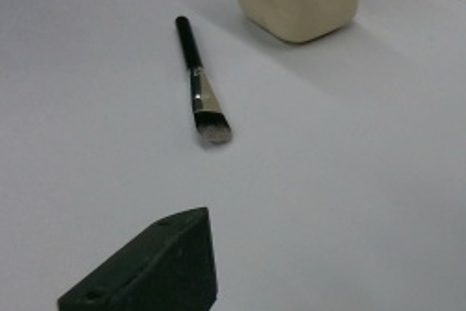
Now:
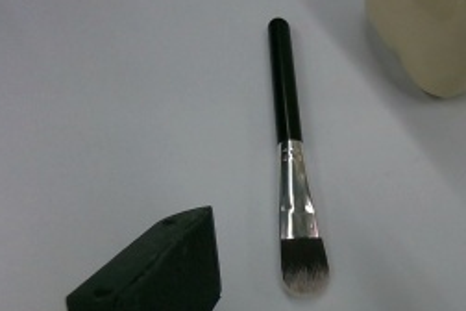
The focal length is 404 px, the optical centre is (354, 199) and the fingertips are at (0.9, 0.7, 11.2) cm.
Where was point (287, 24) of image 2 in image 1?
[188, 20]
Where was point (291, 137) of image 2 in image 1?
[196, 65]
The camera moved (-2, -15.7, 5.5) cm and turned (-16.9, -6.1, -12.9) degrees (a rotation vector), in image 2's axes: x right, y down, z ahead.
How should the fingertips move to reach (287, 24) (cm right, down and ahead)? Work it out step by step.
Match in image 1: (188, 20)
Lens distortion: small
With the camera's turn undone = (188, 20) rotated by (16.9, 6.1, 12.9) degrees = (272, -175)
Parallax in y = -175 − 24 = -199 px
Pixels from centre = -175 − 199 = -374 px
Depth = (focal length × move down − pixels from centre × move ahead) ÷ parallax = (404 × (-15.7) − (-374) × 5.5) ÷ (-199) = (-6342.8 − (-2057)) ÷ (-199) = -4285.8 ÷ (-199) = 21.5 cm
Right of the camera = (x − centre x) × depth ÷ focal length = (287 − 354) × 21.5 ÷ 404 = -3.6 cm
Down from the camera = (y − centre y) × depth ÷ focal length = (24 − 199) × 21.5 ÷ 404 = -9.3 cm
From the fingertips = (right, down, depth) − fingertips = (-3.6, -9.3, 21.5) − (0.9, 0.7, 11.2) = (-4.5, -10.0, 10.3) cm
If I closed now, would that point be between the fingertips? no
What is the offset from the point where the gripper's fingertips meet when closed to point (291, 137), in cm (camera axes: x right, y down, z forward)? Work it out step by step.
Match in image 1: (196, 65)
Lens distortion: small
With the camera's turn undone = (196, 65) rotated by (16.9, 6.1, 12.9) degrees = (274, -112)
Parallax in y = -112 − 137 = -249 px
Pixels from centre = -112 − 199 = -311 px
Depth = (focal length × move down − pixels from centre × move ahead) ÷ parallax = (404 × (-15.7) − (-311) × 5.5) ÷ (-249) = (-6342.8 − (-1710.5)) ÷ (-249) = -4632.3 ÷ (-249) = 18.6 cm
Right of the camera = (x − centre x) × depth ÷ focal length = (291 − 354) × 18.6 ÷ 404 = -2.9 cm
Down from the camera = (y − centre y) × depth ÷ focal length = (137 − 199) × 18.6 ÷ 404 = -2.9 cm
From the fingertips = (right, down, depth) − fingertips = (-2.9, -2.9, 18.6) − (0.9, 0.7, 11.2) = (-3.8, -3.6, 7.4) cm
If I closed now, would that point be between the fingertips? no
